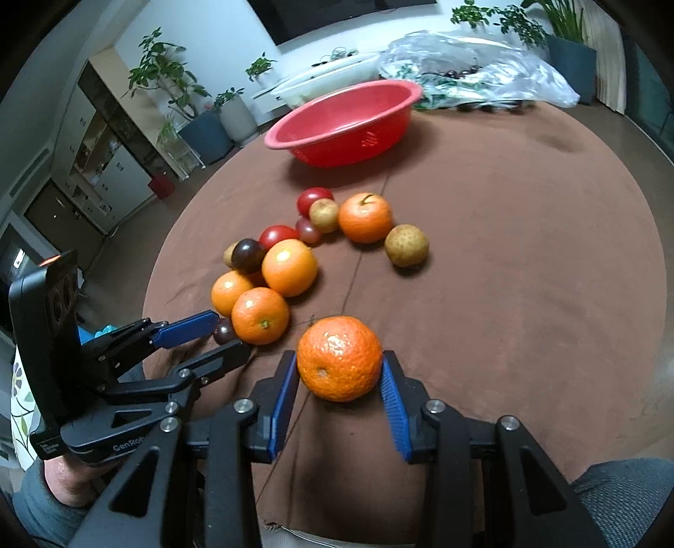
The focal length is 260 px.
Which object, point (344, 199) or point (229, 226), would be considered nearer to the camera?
point (344, 199)

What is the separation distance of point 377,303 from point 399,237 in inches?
1.66

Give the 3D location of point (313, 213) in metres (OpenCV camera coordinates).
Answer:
(-0.019, -0.060, 0.189)

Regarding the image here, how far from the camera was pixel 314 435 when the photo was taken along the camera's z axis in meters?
0.127

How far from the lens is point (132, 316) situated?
1342 mm

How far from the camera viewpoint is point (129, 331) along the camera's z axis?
15.5 centimetres

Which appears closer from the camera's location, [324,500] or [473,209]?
[324,500]

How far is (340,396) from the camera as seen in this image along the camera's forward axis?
103 mm

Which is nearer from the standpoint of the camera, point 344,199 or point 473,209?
point 473,209

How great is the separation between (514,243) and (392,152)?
17.0cm

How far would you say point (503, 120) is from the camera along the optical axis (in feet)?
0.720

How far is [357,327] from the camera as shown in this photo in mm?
111

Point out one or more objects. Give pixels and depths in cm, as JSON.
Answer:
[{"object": "brown tablecloth", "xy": [527, 253], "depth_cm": 13.3}, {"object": "dimpled orange mandarin", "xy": [339, 358], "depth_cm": 10.1}]

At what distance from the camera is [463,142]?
0.217m

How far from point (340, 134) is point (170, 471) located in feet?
0.769

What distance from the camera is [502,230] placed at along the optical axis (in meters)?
0.149

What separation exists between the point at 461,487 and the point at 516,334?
0.101m

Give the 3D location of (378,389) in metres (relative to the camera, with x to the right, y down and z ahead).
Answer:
(0.021, 0.052, 0.129)
